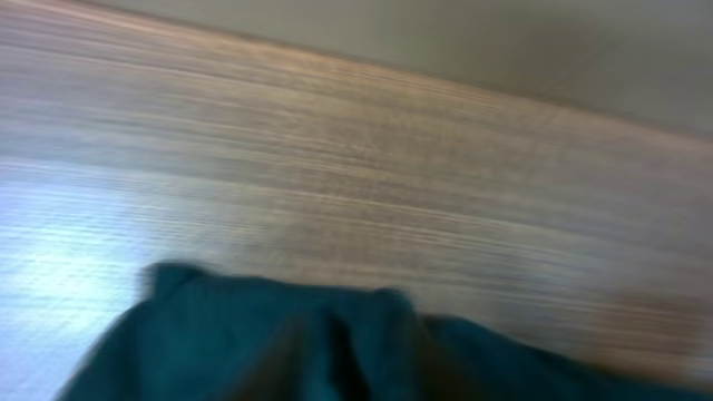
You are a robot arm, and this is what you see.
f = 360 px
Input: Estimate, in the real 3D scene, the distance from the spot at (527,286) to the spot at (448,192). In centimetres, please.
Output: Just about 7.5 cm.
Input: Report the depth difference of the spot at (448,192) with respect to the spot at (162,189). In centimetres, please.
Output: The spot at (448,192) sits 3.1 cm further back.
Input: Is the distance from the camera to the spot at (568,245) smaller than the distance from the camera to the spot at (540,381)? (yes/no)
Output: No
